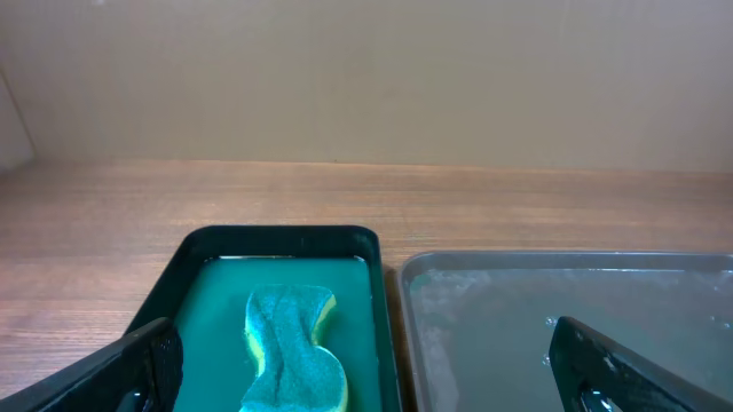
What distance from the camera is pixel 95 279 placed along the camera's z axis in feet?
1.16

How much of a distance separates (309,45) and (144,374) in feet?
1.68

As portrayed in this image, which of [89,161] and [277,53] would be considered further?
[89,161]

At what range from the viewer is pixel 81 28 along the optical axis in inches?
19.68

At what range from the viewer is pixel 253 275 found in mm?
361

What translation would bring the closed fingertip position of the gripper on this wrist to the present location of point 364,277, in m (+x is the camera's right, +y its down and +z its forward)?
(-0.002, 0.035, 0.267)

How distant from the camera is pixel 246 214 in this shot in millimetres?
465

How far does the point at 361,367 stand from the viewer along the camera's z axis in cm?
27.6

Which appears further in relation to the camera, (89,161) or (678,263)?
(89,161)

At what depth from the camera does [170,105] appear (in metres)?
0.56

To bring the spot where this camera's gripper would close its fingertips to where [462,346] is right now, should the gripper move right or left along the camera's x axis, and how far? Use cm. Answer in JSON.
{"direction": "right", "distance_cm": 7.7}

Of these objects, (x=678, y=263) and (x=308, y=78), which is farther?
(x=308, y=78)

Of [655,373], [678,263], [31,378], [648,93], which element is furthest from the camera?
[648,93]

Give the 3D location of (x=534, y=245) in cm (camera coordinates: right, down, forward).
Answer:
(19.2, 4.5, 42.9)

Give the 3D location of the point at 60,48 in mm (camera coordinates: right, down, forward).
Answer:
(-429, -221, 512)

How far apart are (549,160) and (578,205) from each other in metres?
0.13

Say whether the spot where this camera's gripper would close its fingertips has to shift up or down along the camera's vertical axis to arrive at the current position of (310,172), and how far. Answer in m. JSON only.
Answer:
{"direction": "up", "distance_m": 0.088}

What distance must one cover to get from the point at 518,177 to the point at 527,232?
162 millimetres

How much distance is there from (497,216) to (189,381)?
0.39 m

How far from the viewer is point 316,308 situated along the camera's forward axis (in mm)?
289

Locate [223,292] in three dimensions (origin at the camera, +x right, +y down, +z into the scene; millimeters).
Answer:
(-132, 78, 338)

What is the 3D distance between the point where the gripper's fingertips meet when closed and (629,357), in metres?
0.06

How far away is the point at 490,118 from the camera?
1.911 feet

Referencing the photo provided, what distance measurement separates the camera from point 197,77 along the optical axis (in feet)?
1.76

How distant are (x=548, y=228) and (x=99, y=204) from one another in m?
0.57

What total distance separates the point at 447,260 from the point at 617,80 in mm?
424

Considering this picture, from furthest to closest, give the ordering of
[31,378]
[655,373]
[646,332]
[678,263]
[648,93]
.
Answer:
[648,93] > [678,263] > [646,332] > [31,378] > [655,373]
